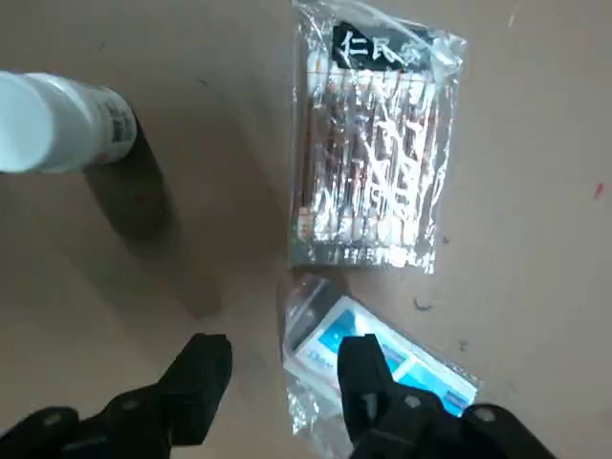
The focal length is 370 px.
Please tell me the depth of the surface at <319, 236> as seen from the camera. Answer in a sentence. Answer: Relative to the camera, the surface at <319, 236> sits at a depth of 18.0 centimetres.
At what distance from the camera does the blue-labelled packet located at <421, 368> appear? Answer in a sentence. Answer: The photo places the blue-labelled packet located at <421, 368> at a depth of 20.2 centimetres.
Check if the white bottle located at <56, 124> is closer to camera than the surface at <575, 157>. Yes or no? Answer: Yes.
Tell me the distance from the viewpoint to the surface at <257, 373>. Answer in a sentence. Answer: The camera is separated from the surface at <257, 373> by 20.0 centimetres.
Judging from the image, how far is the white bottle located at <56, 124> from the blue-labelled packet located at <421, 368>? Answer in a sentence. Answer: Going straight from the white bottle located at <56, 124> to the blue-labelled packet located at <421, 368> covers 19.7 centimetres.
